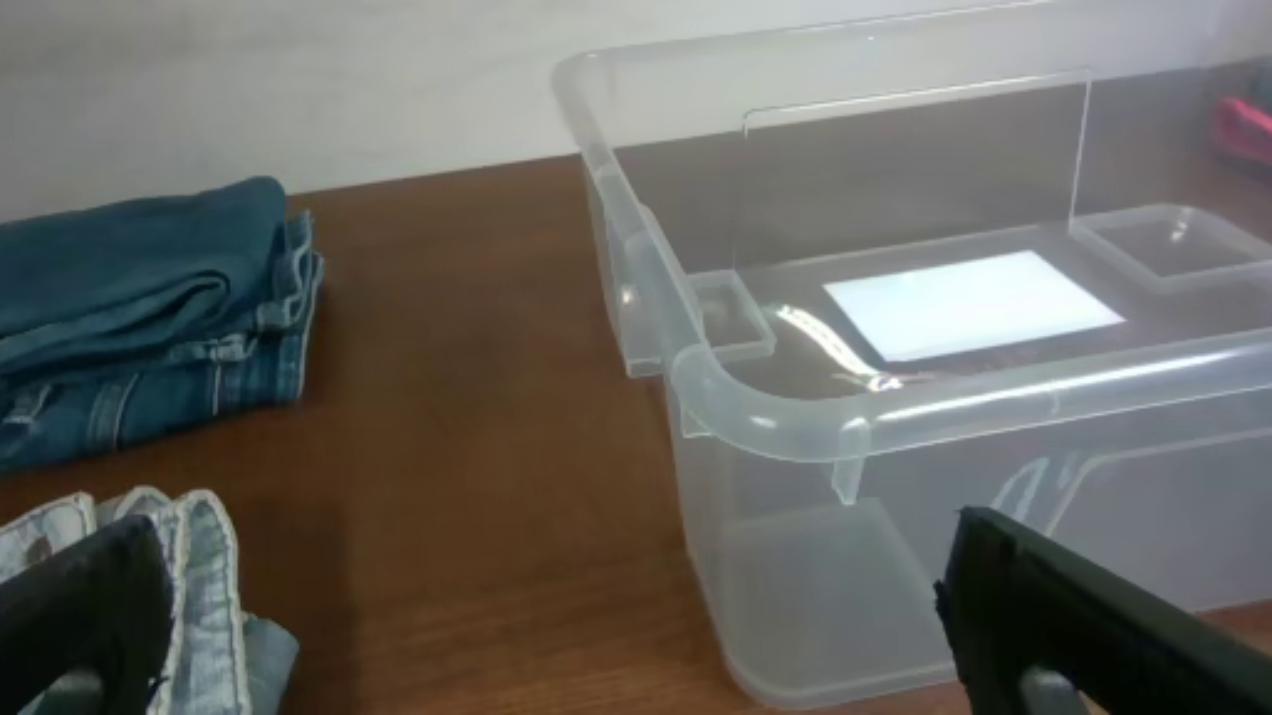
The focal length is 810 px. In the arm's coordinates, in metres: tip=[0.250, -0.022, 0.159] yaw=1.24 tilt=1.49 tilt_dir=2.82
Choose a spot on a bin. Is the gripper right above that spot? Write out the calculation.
Bin: pixel (1008, 382)
Going straight down, the gripper lands: below the picture
Gap right in the picture ≈ 0.092 m
Gap up in the picture ≈ 0.069 m
Picture right, in the arm's axes = (cos(yaw), sin(yaw)) = (cos(1.24), sin(1.24)) = (0.325, 0.946)
Picture up, in the arm's axes = (-sin(yaw), cos(yaw)) = (-0.946, 0.325)
Move = gap right * picture right + gap up * picture up = 0.092 * (0.325, 0.946) + 0.069 * (-0.946, 0.325) = (-0.035, 0.109) m
Target = tip + move = (0.250, -0.022) + (-0.035, 0.109) = (0.215, 0.087) m
Length of the move = sqrt((-0.035)^2 + 0.109^2) = 0.114 m
Lined up (within 0.02 m)? 0.114 >= 0.02, so no
